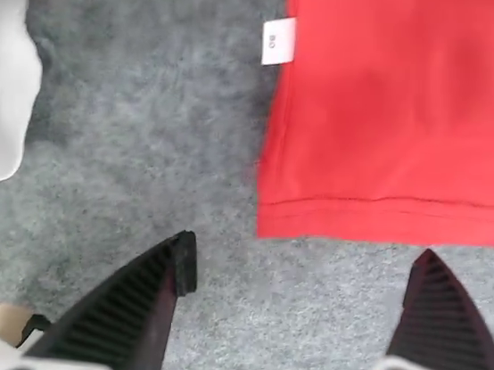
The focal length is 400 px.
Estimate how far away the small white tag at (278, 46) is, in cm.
14.0
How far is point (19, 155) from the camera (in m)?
0.180
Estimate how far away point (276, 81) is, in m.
0.176
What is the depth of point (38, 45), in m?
0.164
